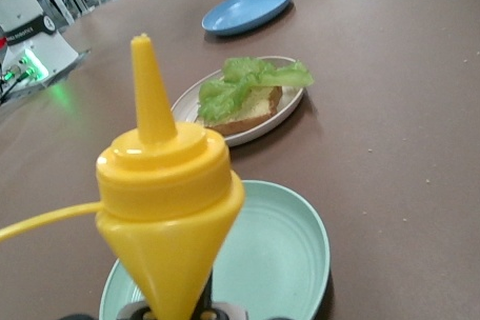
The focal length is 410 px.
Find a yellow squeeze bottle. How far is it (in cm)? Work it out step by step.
Pixel: (171, 190)
Edges: (101, 195), (227, 232)
Span in the image = √((227 - 101)² + (232 - 195)²) = 131 px
True span ≈ 3.6 cm
Distance = focal length × true span / span in the image = 410 × 3.6 / 131 = 11.3 cm
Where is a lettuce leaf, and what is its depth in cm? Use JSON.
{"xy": [222, 95], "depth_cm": 53.9}
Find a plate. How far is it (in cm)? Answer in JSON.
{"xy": [253, 7], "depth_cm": 86.5}
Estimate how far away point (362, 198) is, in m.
0.359
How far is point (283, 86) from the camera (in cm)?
53.2
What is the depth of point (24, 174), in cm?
67.0
